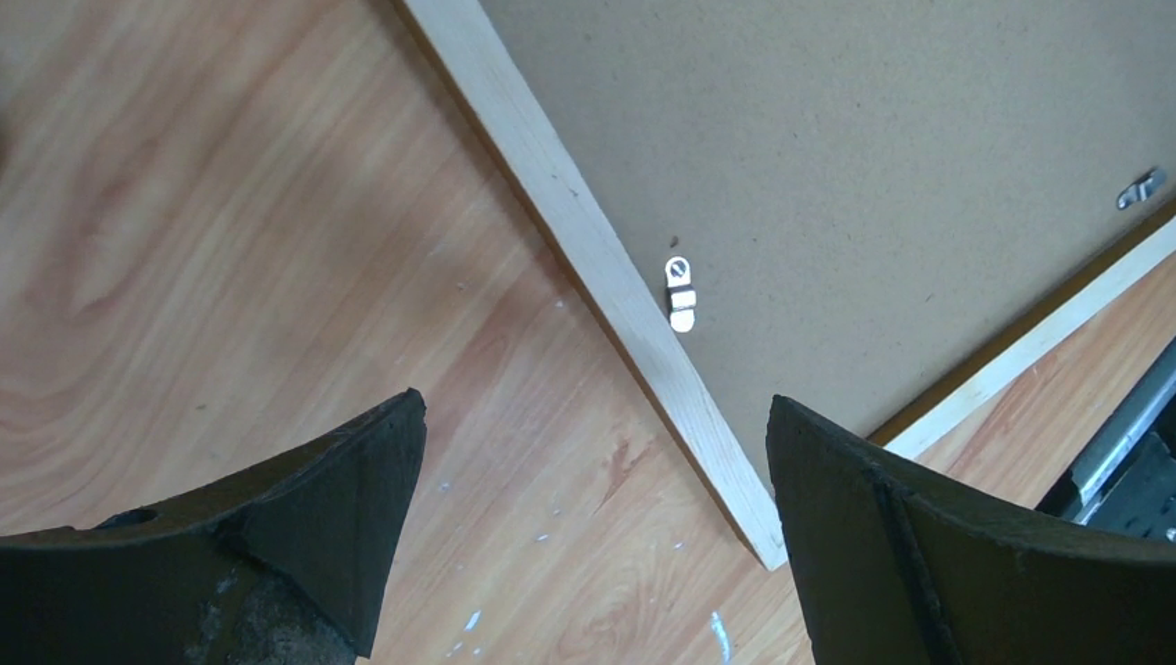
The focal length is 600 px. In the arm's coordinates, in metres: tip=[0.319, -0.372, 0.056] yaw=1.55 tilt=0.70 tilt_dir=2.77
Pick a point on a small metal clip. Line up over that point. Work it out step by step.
Small metal clip: pixel (680, 291)
Spot straight below the gripper: (554, 361)
Gap right in the image ≈ 0.036 m
Gap up in the image ≈ 0.024 m
Image right, in the arm's axes = (cos(yaw), sin(yaw)) = (cos(1.55), sin(1.55)) = (0.021, 1.000)
Image up, in the arm's axes = (-sin(yaw), cos(yaw)) = (-1.000, 0.021)
Move = gap right × image right + gap up × image up = 0.036 × (0.021, 1.000) + 0.024 × (-1.000, 0.021) = (-0.023, 0.037) m
Goal = tip + move = (0.319, -0.372) + (-0.023, 0.037) = (0.296, -0.335) m
Length of the move = √((-0.023)² + 0.037²) = 0.044 m
Lined up to begin with (within 0.02 m)? 0.044 ≥ 0.02, so no
